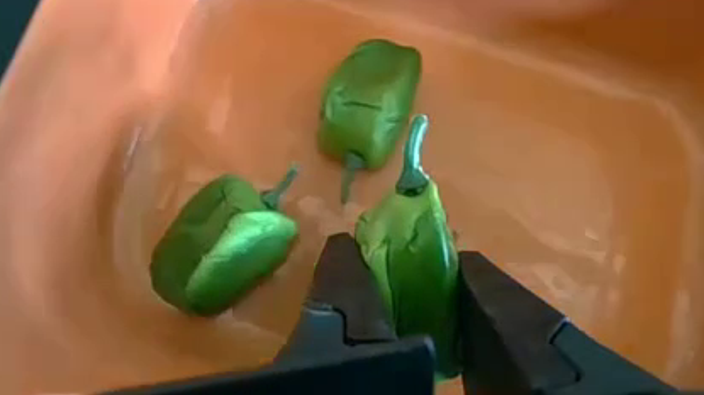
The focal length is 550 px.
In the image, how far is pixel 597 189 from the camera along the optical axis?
178 mm

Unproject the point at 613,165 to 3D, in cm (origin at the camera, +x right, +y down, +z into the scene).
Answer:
(8.8, -1.1, 18.0)

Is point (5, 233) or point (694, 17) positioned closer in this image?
point (5, 233)

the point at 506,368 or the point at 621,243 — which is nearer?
the point at 506,368

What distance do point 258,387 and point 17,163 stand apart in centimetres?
11.6

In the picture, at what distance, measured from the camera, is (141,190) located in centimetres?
16.8

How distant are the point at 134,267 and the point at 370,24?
4.16 inches

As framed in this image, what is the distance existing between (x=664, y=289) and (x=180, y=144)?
6.22 inches

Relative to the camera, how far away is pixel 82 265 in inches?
6.17

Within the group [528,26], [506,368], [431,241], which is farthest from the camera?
[528,26]

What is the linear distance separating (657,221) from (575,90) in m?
0.052

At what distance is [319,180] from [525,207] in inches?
2.63

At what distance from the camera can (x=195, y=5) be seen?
0.586ft

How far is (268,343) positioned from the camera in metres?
0.162

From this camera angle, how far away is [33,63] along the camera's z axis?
0.133m

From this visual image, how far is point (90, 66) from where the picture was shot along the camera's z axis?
150 mm

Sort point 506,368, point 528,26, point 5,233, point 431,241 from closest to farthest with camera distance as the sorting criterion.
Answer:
point 506,368 → point 431,241 → point 5,233 → point 528,26

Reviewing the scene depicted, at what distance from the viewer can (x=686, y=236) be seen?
17.0cm

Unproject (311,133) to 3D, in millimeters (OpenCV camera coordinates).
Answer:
(-12, -20, 175)

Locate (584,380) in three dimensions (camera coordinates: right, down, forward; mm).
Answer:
(27, 21, 62)

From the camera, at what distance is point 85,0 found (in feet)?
0.460

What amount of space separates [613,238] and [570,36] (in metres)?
0.069

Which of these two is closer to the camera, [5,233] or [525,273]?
[5,233]
